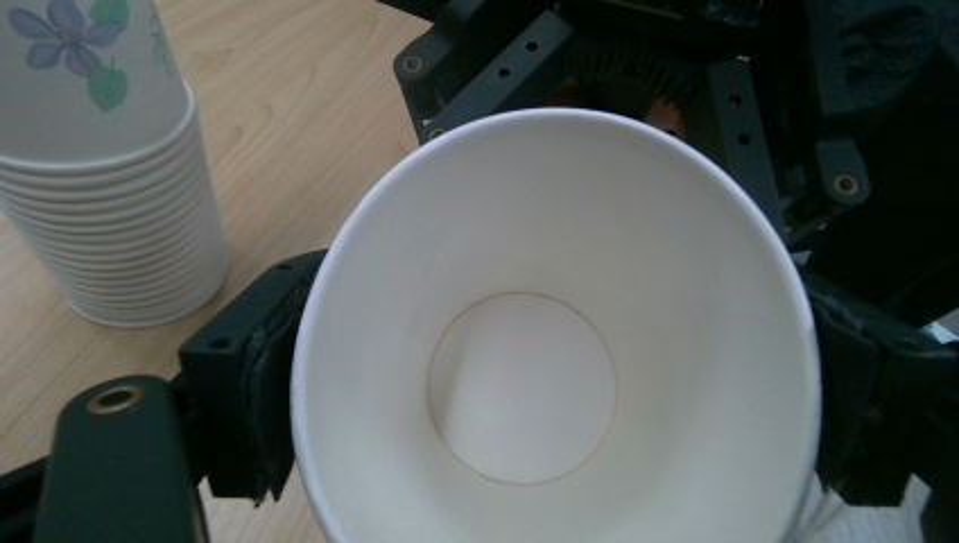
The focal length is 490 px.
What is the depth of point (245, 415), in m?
0.064
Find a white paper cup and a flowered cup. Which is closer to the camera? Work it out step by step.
White paper cup: at (557, 365), depth ≈ 10.6 cm
Flowered cup: at (91, 82), depth ≈ 14.8 cm
Depths: 10.6 < 14.8
Answer: white paper cup
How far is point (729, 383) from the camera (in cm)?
7.7
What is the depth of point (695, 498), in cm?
7.4
